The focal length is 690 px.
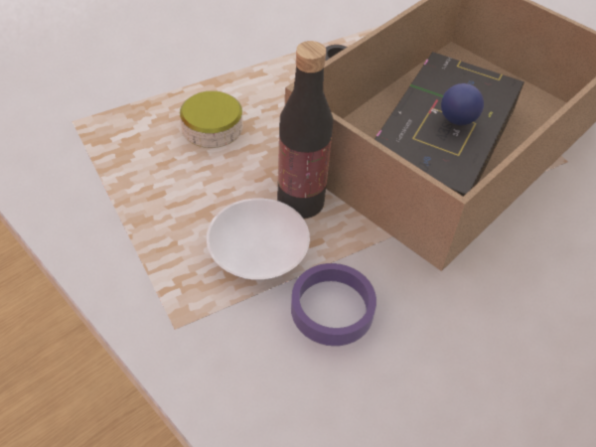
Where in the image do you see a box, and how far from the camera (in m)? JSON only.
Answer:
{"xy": [441, 137], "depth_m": 0.876}

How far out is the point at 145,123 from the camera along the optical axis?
95.3cm

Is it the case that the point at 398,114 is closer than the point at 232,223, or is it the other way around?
the point at 232,223

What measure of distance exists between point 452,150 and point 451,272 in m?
0.156

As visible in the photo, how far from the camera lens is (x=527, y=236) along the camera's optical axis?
85.4 cm

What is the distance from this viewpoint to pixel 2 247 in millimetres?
1641

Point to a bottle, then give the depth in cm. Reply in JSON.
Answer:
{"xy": [305, 135], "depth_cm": 74.8}

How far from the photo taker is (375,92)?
1.002 m

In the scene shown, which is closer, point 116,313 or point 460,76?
point 116,313

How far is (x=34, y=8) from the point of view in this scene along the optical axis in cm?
111.9

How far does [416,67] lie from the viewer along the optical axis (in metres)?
1.052

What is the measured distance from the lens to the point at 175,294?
77.7 cm

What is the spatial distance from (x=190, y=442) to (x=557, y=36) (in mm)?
722

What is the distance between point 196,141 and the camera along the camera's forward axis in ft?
3.013

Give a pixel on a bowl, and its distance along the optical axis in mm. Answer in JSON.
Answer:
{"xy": [257, 238], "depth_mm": 828}

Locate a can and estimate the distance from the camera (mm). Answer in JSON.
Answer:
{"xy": [211, 119], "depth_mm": 912}

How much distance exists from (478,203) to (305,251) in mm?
198

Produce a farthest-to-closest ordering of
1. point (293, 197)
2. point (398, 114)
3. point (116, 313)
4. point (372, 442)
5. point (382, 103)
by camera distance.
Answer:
point (382, 103)
point (398, 114)
point (293, 197)
point (116, 313)
point (372, 442)

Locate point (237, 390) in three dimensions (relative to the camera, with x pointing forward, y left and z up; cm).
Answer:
(70.8, 6.2, -17.1)

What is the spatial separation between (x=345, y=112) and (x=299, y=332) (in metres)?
0.351

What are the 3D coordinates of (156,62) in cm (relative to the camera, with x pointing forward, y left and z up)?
(104.2, 21.5, 24.5)
